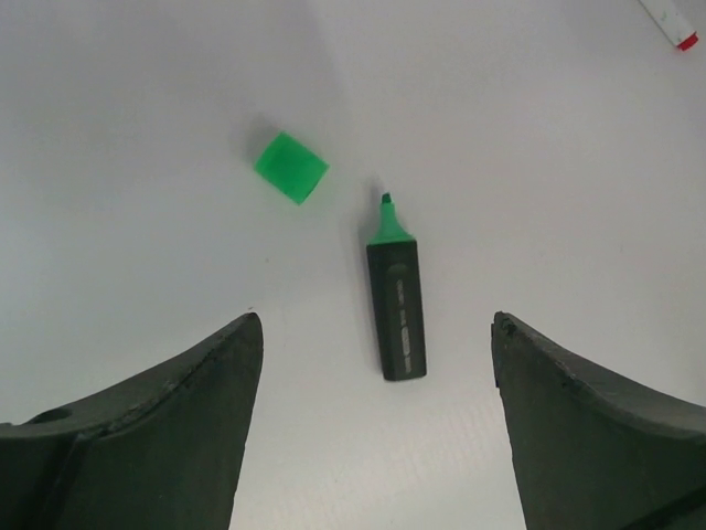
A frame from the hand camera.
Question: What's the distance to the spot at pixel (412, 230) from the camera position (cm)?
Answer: 26

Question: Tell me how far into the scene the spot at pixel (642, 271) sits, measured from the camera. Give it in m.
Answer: 0.29

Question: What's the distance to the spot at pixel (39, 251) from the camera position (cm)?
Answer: 24

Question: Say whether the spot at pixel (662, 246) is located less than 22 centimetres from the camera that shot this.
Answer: No.

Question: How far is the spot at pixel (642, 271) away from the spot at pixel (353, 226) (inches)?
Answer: 7

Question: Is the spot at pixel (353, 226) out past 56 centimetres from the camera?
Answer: No.

